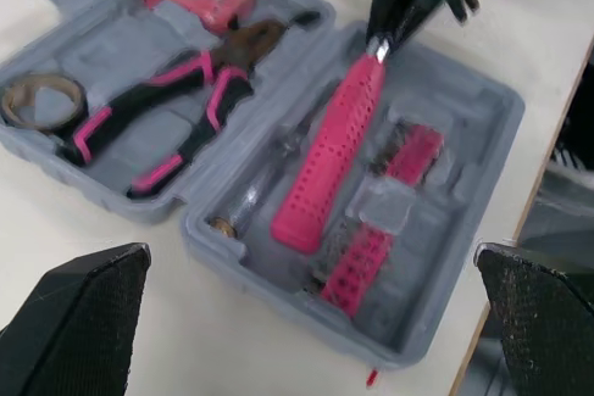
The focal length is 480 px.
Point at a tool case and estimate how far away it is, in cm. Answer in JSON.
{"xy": [110, 43], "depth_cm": 28.1}
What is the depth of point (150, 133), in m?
0.251
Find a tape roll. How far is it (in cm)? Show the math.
Pixel: (20, 95)
Edge pixels: (4, 92), (86, 112)
Size in pixels = √((86 - 4)² + (112 - 92)²) = 84 px
Physical size ≈ 4.3 cm
Depth = focal length × physical size / size in pixels = 480 × 4.3 / 84 = 24.6 cm
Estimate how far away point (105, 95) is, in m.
0.257
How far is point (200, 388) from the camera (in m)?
0.197
